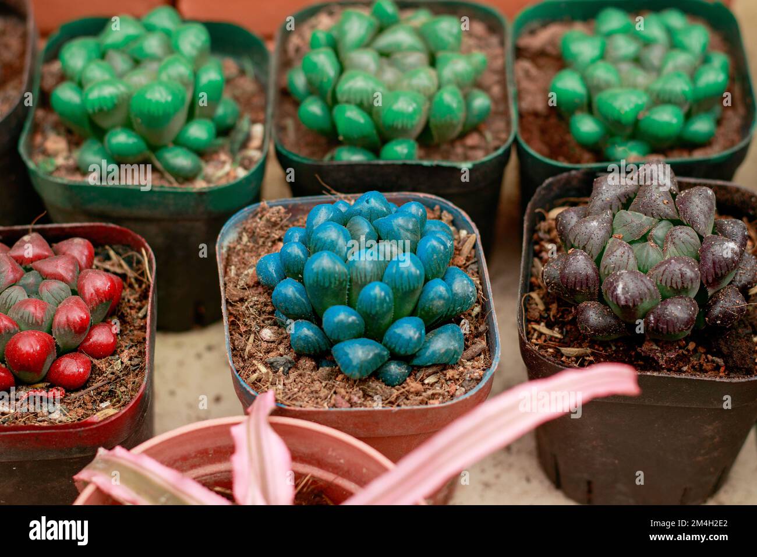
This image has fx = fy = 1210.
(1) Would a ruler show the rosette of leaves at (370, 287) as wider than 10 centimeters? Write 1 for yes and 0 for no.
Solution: 0
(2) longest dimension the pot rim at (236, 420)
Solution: About 8.2 centimeters.
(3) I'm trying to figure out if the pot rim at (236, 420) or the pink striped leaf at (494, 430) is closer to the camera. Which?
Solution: The pink striped leaf.
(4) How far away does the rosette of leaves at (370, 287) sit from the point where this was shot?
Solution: About 32.2 centimeters.
